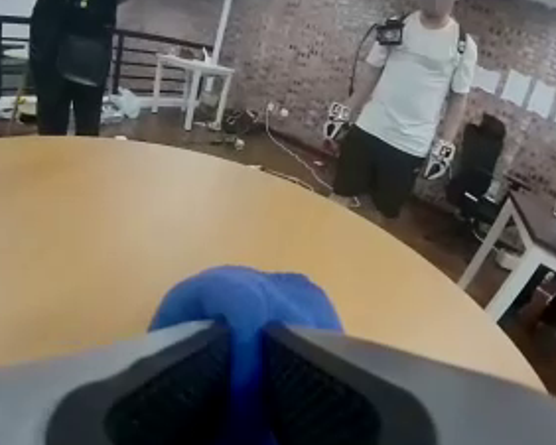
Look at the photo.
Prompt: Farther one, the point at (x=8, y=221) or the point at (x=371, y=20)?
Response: The point at (x=371, y=20)

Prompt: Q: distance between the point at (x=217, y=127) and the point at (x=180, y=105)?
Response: 1.03 m

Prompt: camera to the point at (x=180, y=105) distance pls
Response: 3.88 m

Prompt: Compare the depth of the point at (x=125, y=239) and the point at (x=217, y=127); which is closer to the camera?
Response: The point at (x=125, y=239)

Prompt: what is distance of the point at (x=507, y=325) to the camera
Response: 1.56 m

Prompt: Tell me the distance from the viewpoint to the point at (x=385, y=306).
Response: 0.36 m

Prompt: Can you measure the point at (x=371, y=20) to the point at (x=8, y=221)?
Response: 3.47 m

